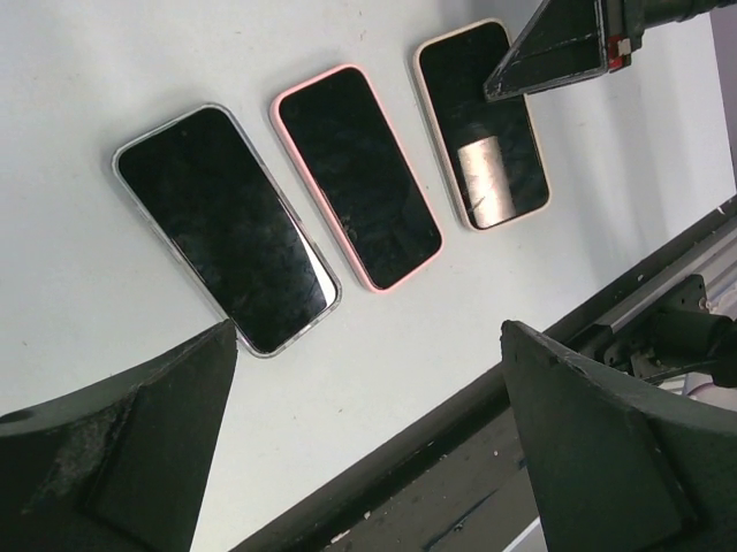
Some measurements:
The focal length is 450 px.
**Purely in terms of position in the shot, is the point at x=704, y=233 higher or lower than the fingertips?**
higher

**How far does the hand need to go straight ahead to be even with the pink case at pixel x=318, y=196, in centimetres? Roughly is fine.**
15 centimetres

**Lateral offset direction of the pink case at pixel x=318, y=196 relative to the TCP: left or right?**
left

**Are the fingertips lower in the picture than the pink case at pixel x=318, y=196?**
yes

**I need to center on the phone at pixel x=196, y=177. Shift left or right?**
left

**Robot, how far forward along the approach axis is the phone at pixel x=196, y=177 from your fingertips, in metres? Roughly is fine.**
0.13 metres

